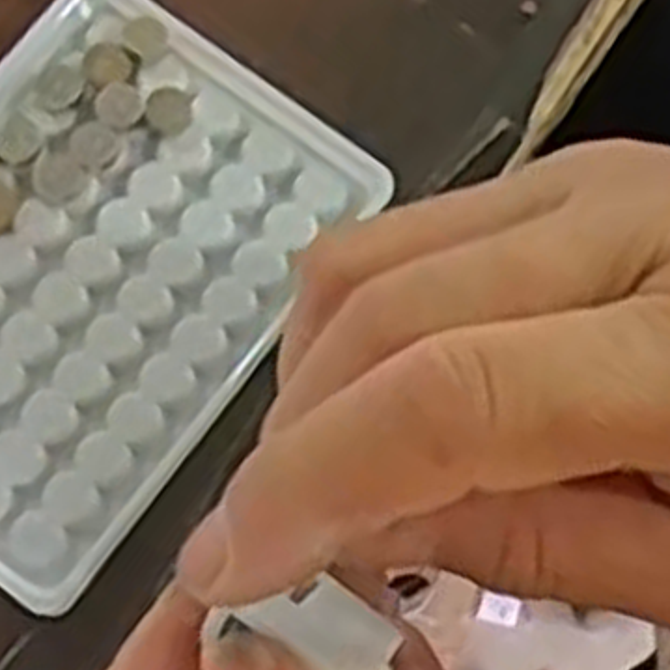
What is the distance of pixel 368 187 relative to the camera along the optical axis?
0.358 metres

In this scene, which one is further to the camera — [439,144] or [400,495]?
[439,144]

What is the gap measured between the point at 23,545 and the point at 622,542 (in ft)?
0.521

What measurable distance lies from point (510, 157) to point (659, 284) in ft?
0.583

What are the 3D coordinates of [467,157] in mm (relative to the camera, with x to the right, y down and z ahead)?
(32, -43, 371)

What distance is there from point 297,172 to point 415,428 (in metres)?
0.184

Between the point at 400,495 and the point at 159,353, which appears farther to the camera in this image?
the point at 159,353

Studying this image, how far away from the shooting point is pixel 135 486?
1.118 feet

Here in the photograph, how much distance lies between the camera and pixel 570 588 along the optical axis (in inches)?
8.95

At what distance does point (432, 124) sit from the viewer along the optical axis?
14.67 inches

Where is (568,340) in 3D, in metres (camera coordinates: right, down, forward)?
(0.029, 0.001, 0.190)

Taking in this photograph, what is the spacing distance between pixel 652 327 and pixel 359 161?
0.173m

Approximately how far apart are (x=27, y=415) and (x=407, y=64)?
0.128m

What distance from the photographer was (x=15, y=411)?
34.4 centimetres

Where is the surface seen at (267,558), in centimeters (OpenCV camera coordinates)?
(-0.9, 2.9, 19.3)

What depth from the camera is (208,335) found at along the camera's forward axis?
1.140 ft

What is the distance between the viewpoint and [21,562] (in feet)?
1.096

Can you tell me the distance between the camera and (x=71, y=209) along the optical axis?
1.170ft

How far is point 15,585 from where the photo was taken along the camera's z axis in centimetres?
33.2

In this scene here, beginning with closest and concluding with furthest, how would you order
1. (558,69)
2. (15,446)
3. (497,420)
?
(497,420) < (15,446) < (558,69)

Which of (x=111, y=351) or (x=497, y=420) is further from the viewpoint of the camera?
(x=111, y=351)

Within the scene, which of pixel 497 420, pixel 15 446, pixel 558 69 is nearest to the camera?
pixel 497 420

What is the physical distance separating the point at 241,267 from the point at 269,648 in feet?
0.495
